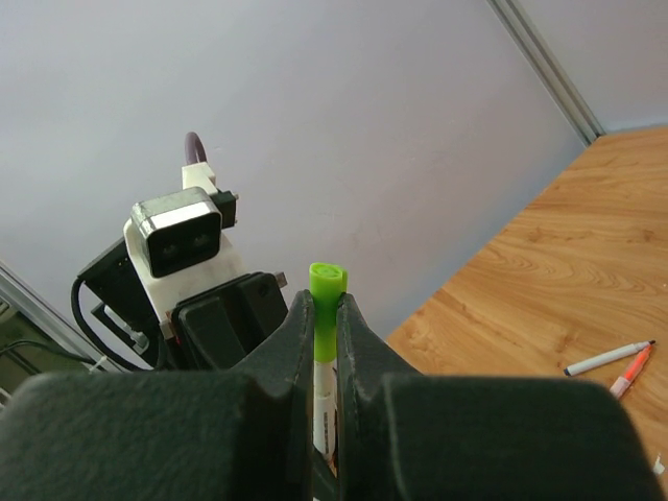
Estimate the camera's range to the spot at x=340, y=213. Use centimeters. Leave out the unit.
79.3
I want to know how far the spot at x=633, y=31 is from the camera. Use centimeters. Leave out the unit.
63.0
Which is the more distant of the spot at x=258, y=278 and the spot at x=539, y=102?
spot at x=539, y=102
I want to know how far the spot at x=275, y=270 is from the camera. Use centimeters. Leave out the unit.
79.0
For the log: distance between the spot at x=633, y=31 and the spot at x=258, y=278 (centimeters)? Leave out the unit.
74.0
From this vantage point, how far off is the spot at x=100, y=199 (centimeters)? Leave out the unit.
71.6
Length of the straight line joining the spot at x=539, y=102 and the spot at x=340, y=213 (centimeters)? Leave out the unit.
46.8
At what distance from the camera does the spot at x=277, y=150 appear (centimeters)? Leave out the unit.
75.6
